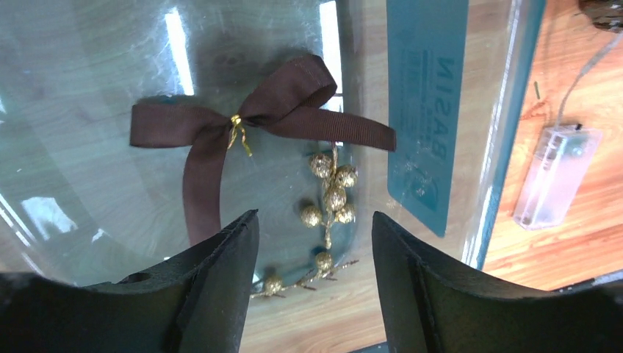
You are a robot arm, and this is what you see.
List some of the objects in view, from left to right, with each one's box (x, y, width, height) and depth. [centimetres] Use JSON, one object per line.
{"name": "brown ribbon bow", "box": [130, 55, 266, 190], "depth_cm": 15.3}
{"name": "gold bead branch", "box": [251, 252, 108, 46], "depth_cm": 22.3}
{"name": "gold bead branch", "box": [300, 143, 57, 107], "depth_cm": 17.7}
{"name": "clear plastic battery box", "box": [514, 125, 88, 105], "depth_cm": 21.1}

